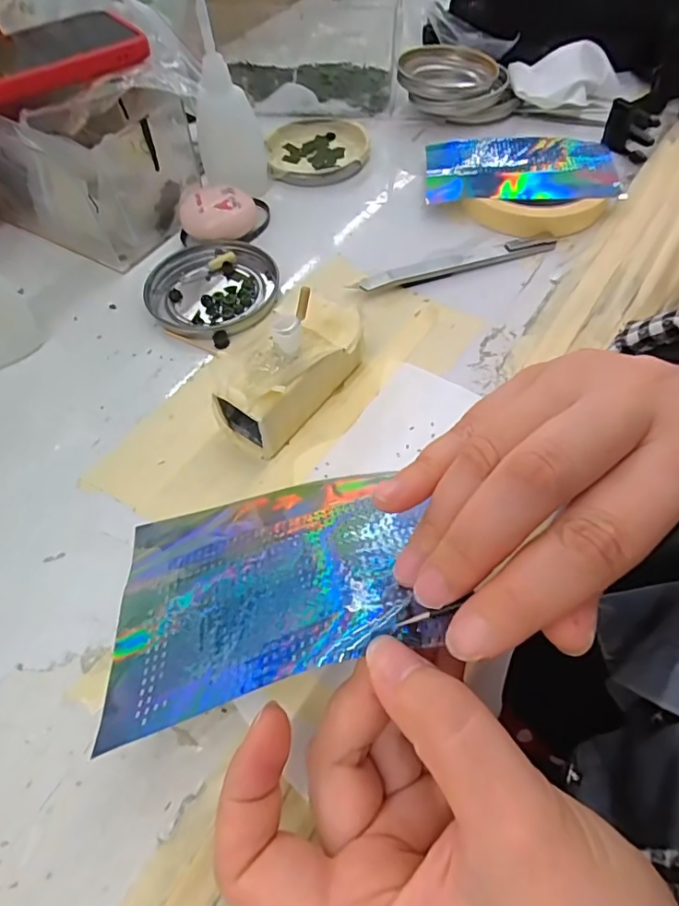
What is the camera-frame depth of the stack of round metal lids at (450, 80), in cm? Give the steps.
Opposite edges: (397, 80), (509, 80)
Actual size across the line of sight ≈ 9.1 cm
Size in the image = 509 - 397 = 112 px
Focal length ≈ 520 px
Distance = focal length · actual size / size in the image = 520 · 9.1 / 112 = 42.2 cm
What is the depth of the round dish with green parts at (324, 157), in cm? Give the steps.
Opposite edges: (267, 158), (370, 146)
Actual size across the line of sight ≈ 8.0 cm
Size in the image = √((370 - 267)² + (158 - 146)²) = 104 px
Distance = focal length · actual size / size in the image = 520 · 8.0 / 104 = 40.0 cm
